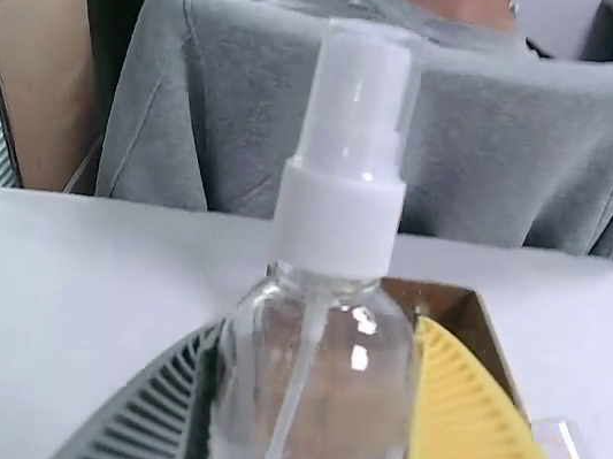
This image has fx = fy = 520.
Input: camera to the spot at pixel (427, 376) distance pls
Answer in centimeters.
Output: approx. 10.4 cm
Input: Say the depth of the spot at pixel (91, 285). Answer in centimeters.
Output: approx. 38.0 cm
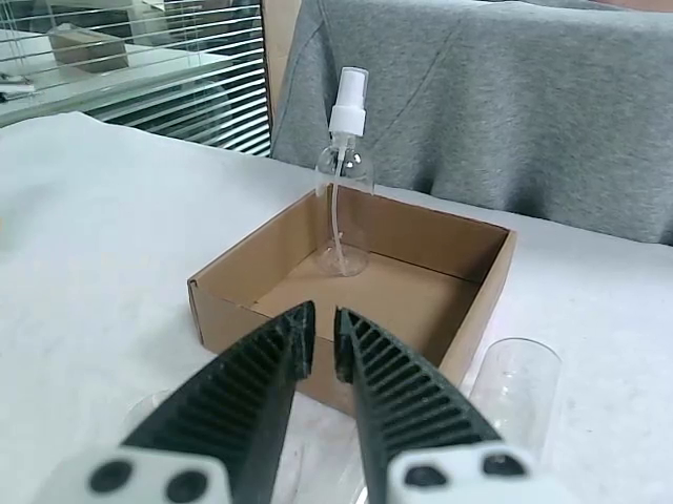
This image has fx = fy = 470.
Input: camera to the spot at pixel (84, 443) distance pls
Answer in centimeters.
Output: approx. 24.3 cm
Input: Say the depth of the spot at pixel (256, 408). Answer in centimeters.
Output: approx. 9.6 cm
